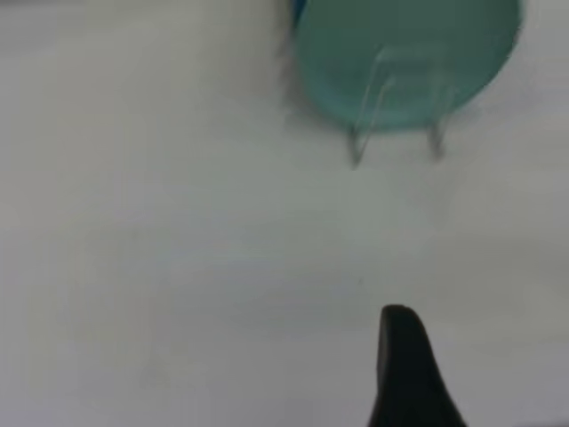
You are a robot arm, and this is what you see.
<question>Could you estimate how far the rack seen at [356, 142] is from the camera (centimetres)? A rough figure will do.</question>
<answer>Around 56cm.</answer>
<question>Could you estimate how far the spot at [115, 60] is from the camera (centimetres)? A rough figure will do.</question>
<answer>Around 63cm.</answer>
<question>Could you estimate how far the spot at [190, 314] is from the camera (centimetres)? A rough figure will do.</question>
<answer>Around 47cm.</answer>
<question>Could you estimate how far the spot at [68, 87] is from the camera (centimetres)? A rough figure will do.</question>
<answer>Around 61cm.</answer>
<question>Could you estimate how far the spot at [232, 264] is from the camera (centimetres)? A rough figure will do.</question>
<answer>Around 49cm.</answer>
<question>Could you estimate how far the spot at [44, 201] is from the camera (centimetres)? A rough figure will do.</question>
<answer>Around 53cm.</answer>
